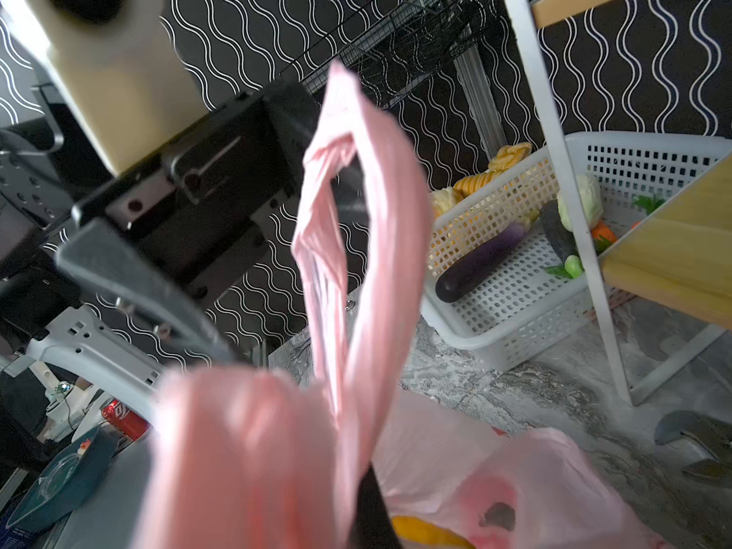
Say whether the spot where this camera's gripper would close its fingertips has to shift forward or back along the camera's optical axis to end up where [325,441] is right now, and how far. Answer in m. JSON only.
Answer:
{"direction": "back", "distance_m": 0.019}

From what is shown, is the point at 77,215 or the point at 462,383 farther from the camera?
the point at 462,383

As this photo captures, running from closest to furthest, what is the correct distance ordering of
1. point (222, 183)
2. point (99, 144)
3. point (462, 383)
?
point (99, 144), point (222, 183), point (462, 383)

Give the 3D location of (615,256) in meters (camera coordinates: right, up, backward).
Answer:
(0.181, 0.013, -0.241)

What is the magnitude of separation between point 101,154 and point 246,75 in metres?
0.55

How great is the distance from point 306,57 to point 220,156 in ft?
1.84

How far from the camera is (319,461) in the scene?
0.07m

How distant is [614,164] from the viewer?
0.46m

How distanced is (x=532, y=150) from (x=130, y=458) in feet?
3.67

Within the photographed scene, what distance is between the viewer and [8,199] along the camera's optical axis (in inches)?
7.85

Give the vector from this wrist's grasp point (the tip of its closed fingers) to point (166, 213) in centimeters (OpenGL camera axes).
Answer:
(-8.5, 7.5, -4.1)

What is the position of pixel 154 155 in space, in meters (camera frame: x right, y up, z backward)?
(-0.094, 0.049, -0.127)

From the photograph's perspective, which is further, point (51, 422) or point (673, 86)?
point (51, 422)

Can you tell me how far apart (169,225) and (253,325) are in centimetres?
64.1

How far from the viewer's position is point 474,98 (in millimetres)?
725

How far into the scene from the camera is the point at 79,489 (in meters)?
0.62

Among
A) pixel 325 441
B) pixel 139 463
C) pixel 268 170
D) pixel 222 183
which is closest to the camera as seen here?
pixel 325 441

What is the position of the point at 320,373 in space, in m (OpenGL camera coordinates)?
(-0.014, -0.027, -0.092)

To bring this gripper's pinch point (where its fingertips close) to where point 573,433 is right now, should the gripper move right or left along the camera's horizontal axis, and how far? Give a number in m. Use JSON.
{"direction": "right", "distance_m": 0.210}

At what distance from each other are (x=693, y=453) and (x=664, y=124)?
1.411 feet

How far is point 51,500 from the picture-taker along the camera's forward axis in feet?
1.96

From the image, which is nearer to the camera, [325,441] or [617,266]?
[325,441]

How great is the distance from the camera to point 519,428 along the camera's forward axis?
0.35m

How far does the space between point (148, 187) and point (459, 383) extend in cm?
40.2

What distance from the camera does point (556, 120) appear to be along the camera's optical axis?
0.617 feet

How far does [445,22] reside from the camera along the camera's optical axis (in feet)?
1.82

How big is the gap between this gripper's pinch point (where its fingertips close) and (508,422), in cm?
32.6
